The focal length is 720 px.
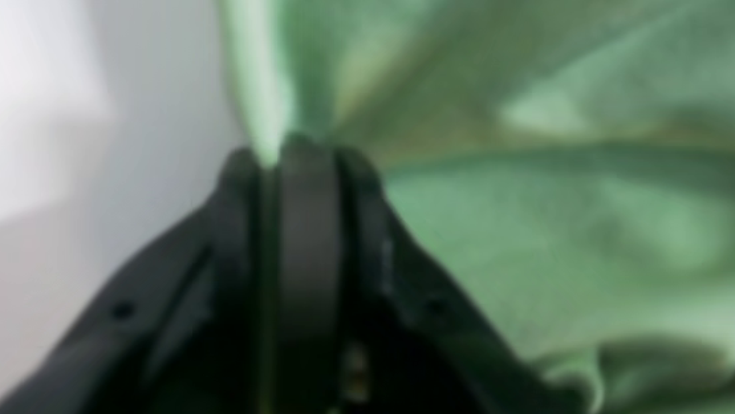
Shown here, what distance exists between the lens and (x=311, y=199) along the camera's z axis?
3.71 inches

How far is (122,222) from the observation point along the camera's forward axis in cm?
11.5

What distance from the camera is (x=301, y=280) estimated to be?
0.091 meters

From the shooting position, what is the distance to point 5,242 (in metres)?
0.112

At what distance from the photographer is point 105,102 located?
0.111 m

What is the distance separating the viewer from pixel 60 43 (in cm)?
10.9

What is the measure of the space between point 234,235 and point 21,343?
5.2cm

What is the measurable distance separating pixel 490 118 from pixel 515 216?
0.058 feet

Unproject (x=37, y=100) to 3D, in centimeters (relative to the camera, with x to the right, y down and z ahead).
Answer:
(-5.2, -1.7, 10.9)

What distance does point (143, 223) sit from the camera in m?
0.115

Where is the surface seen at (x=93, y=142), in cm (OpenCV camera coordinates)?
(-4.4, -1.0, 11.2)

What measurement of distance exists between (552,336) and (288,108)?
56 millimetres

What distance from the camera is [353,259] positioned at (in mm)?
95

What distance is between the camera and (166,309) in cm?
8.4

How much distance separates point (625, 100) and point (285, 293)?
66 mm

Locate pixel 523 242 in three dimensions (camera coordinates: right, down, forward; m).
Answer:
(0.026, 0.006, 0.124)
